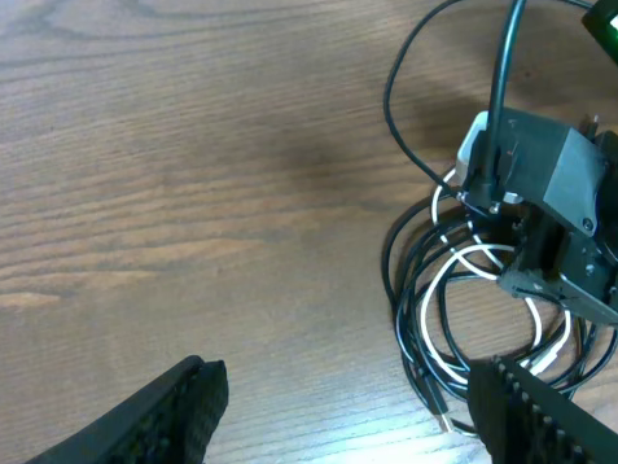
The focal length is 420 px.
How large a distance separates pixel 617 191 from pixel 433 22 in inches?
9.77

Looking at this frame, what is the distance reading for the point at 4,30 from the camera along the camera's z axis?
404mm

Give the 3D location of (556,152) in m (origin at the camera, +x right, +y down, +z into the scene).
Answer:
(0.120, -0.039, 0.192)

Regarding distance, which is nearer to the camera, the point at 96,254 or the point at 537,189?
the point at 537,189

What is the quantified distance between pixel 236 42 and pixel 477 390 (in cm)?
36.9

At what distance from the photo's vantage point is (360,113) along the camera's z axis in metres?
0.352

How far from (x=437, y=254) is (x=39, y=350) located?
307mm

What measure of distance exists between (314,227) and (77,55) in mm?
266

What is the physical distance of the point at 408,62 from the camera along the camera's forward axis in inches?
14.11

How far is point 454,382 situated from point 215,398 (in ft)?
0.816

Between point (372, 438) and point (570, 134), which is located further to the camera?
point (372, 438)

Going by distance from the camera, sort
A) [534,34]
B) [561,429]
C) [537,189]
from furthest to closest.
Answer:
[534,34], [537,189], [561,429]

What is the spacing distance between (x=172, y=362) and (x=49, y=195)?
0.172m

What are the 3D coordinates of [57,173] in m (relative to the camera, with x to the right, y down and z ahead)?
(-0.205, -0.049, 0.366)

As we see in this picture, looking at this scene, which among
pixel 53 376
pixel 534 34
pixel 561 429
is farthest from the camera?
pixel 534 34

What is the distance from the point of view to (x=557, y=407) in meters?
0.065

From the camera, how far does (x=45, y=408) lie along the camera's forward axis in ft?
1.055

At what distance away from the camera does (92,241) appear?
348 mm

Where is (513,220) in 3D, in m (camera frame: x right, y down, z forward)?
(0.158, -0.009, 0.310)

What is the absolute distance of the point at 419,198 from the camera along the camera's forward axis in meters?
0.329

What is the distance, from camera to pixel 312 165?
34.5cm

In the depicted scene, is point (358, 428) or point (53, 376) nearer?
point (358, 428)

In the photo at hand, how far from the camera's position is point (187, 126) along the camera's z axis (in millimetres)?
364
